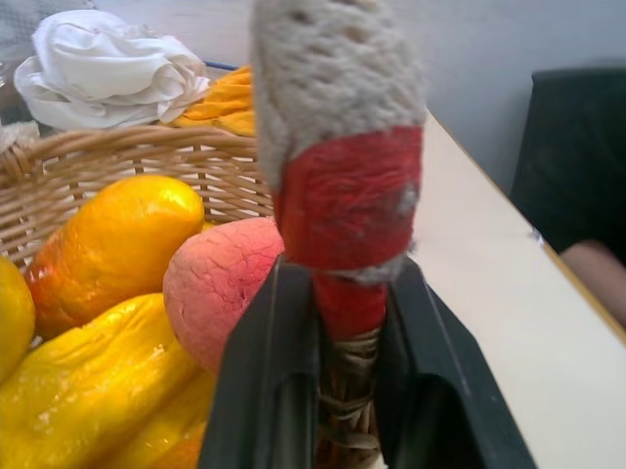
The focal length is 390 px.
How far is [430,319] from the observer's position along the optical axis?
0.062 meters

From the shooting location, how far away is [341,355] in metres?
0.066

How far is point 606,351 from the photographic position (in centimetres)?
22.0

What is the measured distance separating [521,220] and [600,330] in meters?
0.123

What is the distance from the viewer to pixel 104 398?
13.5cm

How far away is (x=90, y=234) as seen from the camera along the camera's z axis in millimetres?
161

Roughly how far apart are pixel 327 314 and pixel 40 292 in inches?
6.22

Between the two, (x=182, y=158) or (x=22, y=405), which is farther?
(x=182, y=158)

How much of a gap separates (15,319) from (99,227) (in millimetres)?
45

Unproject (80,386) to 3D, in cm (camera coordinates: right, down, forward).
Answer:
(-8.1, 5.5, 13.6)

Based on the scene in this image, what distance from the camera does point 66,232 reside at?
0.553 ft

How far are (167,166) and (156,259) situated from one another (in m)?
0.064

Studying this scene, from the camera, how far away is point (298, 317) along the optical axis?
0.202ft

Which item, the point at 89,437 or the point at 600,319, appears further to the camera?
the point at 600,319

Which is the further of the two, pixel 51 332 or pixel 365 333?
pixel 51 332

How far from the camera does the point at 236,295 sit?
11.4 centimetres

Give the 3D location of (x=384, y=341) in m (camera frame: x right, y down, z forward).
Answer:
(0.012, 0.018, 0.063)

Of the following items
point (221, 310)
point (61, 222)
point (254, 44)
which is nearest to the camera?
point (254, 44)

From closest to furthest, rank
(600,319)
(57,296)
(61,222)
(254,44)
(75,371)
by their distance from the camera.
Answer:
(254,44), (75,371), (57,296), (61,222), (600,319)

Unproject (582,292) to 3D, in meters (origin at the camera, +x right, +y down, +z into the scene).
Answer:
(0.184, 0.040, 0.258)

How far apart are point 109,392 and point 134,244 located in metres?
0.058

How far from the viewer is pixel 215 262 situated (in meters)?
0.120

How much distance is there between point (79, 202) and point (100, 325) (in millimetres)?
84
